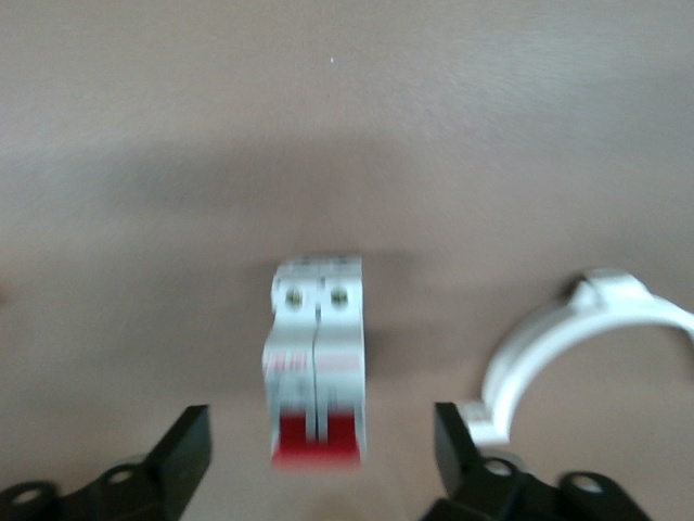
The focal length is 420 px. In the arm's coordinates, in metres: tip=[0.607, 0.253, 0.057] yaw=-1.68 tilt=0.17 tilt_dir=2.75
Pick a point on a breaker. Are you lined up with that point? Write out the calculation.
Breaker: at (316, 359)
Spot straight below the gripper: (322, 415)
Error right in the image: about -0.001 m
Error up in the image: about 0.029 m
Image right, in the arm's axes = (cos(yaw), sin(yaw)) = (cos(-1.68), sin(-1.68)) = (-0.109, -0.994)
Image up, in the arm's axes = (-sin(yaw), cos(yaw)) = (0.994, -0.109)
Move = error right * image right + error up * image up = -0.001 * (-0.109, -0.994) + 0.029 * (0.994, -0.109) = (0.029, -0.002) m
New position = tip + move = (0.607, 0.253) + (0.029, -0.002) = (0.636, 0.251) m
Distance to move = sqrt(0.029^2 + (-0.002)^2) = 0.029 m
Lined up (within 0.02 m)? 0.029 >= 0.02, so no
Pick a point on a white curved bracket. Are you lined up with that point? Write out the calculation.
White curved bracket: at (564, 337)
Spot straight below the gripper: (322, 415)
Error right in the image: about 0.109 m
Error up in the image: about 0.016 m
Image right, in the arm's axes = (cos(yaw), sin(yaw)) = (cos(-1.68), sin(-1.68)) = (-0.109, -0.994)
Image up, in the arm's axes = (-sin(yaw), cos(yaw)) = (0.994, -0.109)
Move = error right * image right + error up * image up = 0.109 * (-0.109, -0.994) + 0.016 * (0.994, -0.109) = (0.004, -0.110) m
New position = tip + move = (0.607, 0.253) + (0.004, -0.110) = (0.611, 0.143) m
Distance to move = sqrt(0.004^2 + (-0.110)^2) = 0.110 m
Lined up (within 0.02 m)? 0.110 >= 0.02, so no
